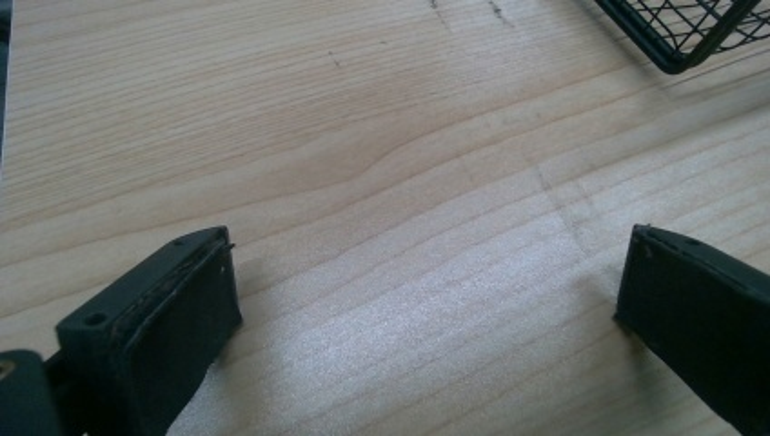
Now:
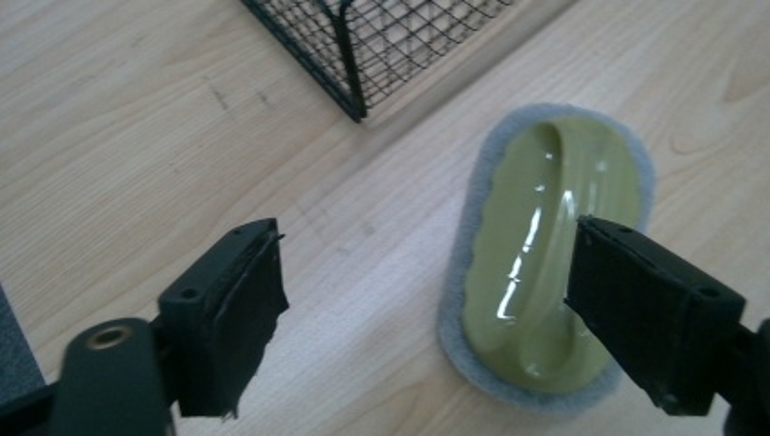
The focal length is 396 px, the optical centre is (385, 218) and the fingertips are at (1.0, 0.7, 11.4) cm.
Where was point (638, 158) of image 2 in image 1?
out of view
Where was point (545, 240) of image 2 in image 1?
out of view
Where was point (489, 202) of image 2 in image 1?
out of view
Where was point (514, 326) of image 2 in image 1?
out of view
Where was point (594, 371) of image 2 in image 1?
out of view
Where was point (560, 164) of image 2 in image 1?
out of view
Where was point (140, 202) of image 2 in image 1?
[267, 90]
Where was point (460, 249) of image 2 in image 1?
out of view
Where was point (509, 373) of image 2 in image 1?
out of view
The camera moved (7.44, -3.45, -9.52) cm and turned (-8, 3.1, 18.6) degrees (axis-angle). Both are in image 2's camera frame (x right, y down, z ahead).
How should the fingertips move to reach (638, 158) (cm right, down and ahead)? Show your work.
Match in image 1: out of view, so can't triangulate
Estimated depth ≈ 19.1 cm
Right of the camera = (x − centre x) × depth ÷ focal length = (638 − 385) × 19.1 ÷ 396 = 12.2 cm
Down from the camera = (y − centre y) × depth ÷ focal length = (158 − 218) × 19.1 ÷ 396 = -2.9 cm
From the fingertips = (right, down, depth) − fingertips = (12.2, -2.9, 19.1) − (1.0, 0.7, 11.4) = (11.2, -3.6, 7.7) cm
Between the fingers? no
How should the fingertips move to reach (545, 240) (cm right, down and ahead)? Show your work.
Match in image 1: out of view, so can't triangulate
Estimated depth ≈ 15.1 cm
Right of the camera = (x − centre x) × depth ÷ focal length = (545 − 385) × 15.1 ÷ 396 = 6.1 cm
Down from the camera = (y − centre y) × depth ÷ focal length = (240 − 218) × 15.1 ÷ 396 = 0.8 cm
From the fingertips = (right, down, depth) − fingertips = (6.1, 0.8, 15.1) − (1.0, 0.7, 11.4) = (5.1, 0.1, 3.7) cm
Between the fingers? no
